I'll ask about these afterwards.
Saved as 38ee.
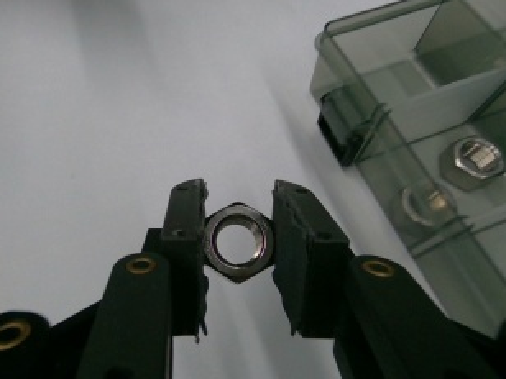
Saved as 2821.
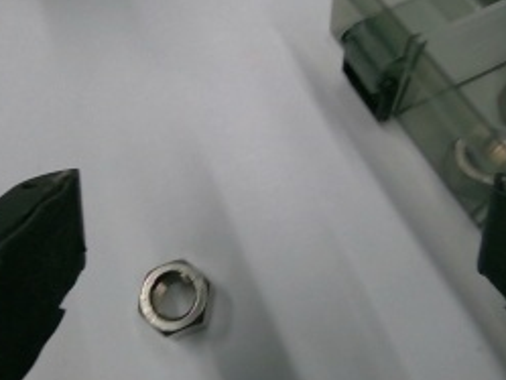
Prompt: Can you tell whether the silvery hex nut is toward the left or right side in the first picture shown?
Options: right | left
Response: right

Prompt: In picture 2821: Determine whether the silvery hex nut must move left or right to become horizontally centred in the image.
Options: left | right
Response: right

